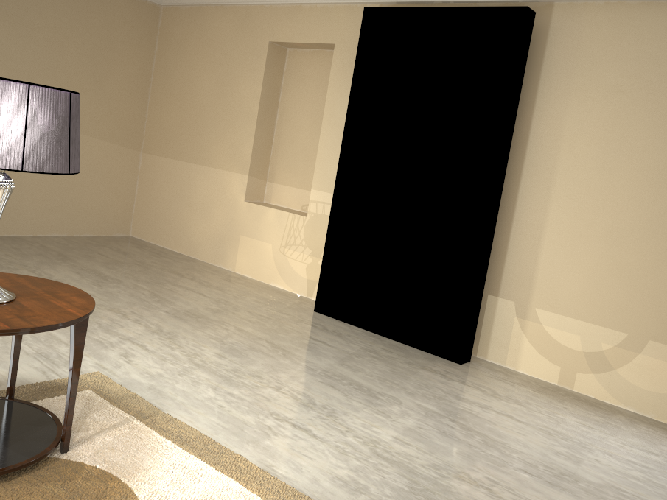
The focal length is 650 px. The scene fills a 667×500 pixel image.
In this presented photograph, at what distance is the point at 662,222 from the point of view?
3.51 m

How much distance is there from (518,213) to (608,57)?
1039 millimetres

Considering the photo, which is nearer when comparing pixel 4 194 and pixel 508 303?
pixel 4 194

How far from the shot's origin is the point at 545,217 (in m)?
3.91

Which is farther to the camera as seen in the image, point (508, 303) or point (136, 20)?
point (136, 20)

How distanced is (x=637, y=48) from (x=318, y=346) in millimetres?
2471

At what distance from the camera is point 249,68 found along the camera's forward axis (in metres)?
5.40

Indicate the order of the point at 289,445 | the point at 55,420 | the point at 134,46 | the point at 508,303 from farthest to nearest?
the point at 134,46
the point at 508,303
the point at 289,445
the point at 55,420

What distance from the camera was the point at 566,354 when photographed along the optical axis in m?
3.85

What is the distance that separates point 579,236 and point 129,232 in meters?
4.33

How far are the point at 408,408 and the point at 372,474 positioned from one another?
74cm

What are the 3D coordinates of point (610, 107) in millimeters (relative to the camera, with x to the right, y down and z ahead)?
(1574, -811, 3656)

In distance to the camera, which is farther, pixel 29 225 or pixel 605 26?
pixel 29 225

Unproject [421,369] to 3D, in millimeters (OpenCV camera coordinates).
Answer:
(500, 678, 3766)

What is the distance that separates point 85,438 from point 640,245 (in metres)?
2.93

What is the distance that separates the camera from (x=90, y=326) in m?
3.55

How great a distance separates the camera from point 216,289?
191 inches

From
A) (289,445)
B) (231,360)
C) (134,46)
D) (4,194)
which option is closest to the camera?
(4,194)

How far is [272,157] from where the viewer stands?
5.58 meters

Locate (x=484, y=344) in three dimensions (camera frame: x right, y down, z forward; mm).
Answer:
(955, 599, 4166)

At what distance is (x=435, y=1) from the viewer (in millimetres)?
4273

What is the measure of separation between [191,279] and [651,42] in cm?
349

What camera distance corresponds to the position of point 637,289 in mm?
3603
